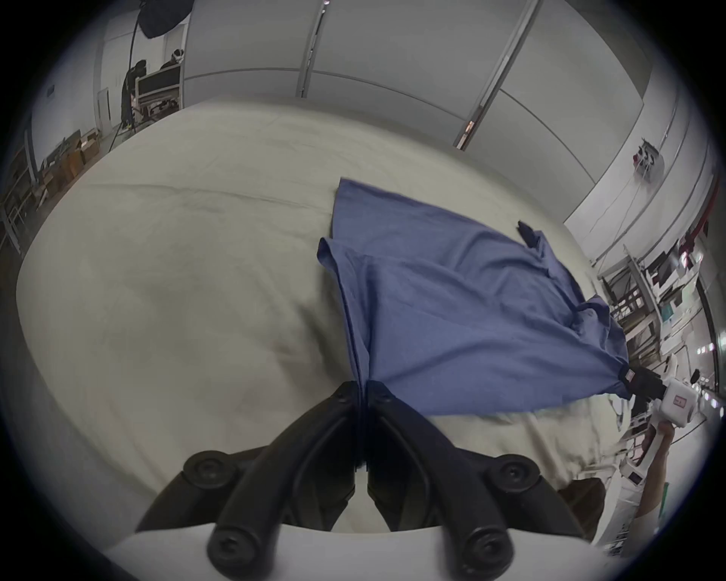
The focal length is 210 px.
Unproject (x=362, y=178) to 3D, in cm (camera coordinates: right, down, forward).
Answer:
(-0.2, -19.4, 33.8)

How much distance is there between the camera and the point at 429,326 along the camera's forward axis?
17.8 cm

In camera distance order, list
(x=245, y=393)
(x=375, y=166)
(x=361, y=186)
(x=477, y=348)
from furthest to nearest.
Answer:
(x=375, y=166)
(x=361, y=186)
(x=477, y=348)
(x=245, y=393)

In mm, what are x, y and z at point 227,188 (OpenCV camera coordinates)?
(-195, -148, 245)

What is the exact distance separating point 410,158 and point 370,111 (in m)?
0.872

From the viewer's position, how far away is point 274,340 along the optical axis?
17.3 centimetres

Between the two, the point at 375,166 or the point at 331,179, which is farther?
the point at 375,166

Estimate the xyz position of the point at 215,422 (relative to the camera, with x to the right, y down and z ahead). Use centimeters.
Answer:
(-11.6, 10.3, 12.2)

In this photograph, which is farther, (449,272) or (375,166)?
(375,166)

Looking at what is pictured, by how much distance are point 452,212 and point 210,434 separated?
0.440m

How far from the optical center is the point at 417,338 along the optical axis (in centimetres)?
16.8

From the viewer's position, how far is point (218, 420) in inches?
4.87

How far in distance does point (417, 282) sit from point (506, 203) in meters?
0.593

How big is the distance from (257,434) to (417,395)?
0.423 ft

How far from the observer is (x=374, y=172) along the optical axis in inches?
14.29

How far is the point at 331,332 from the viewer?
0.190 metres

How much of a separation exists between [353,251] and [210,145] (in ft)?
1.348

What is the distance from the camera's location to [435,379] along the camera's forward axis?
0.520 feet

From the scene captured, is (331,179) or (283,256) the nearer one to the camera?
(283,256)

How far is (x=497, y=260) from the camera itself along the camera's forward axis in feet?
0.976

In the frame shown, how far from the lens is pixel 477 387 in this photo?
0.165 metres

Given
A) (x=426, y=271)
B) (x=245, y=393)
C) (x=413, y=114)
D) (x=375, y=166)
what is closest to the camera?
(x=245, y=393)

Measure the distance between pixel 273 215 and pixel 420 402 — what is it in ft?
0.834
